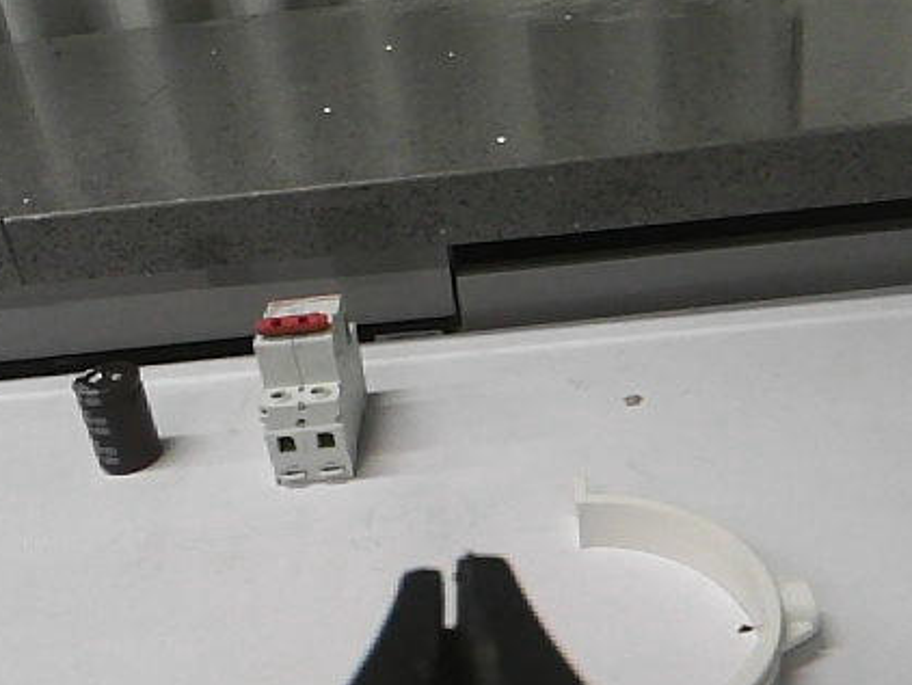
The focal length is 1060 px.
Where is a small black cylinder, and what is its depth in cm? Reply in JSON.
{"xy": [109, 392], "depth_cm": 48.9}
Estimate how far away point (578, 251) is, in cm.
58.3
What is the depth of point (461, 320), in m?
0.595
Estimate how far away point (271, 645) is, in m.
0.390
